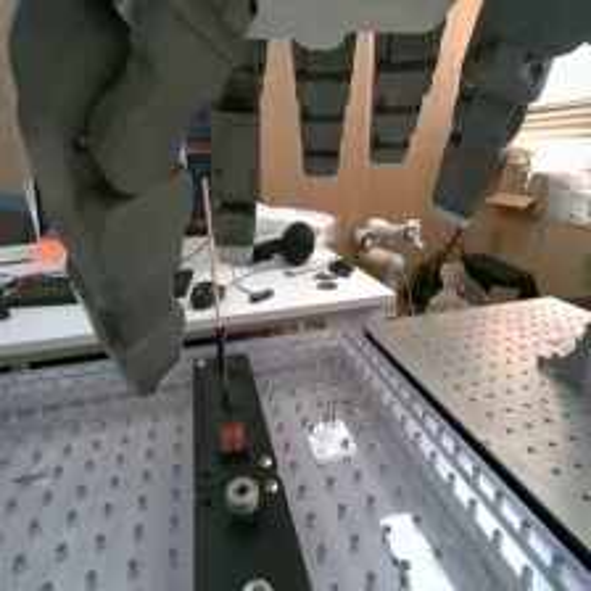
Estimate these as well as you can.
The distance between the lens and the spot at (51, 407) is 12.7 in.
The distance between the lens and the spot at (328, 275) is 39.3 in.
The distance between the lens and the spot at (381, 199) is 107.2 in.
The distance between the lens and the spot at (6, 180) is 92.7 in.
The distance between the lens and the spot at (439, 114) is 109.2 in.
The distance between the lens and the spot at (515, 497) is 9.8 in.
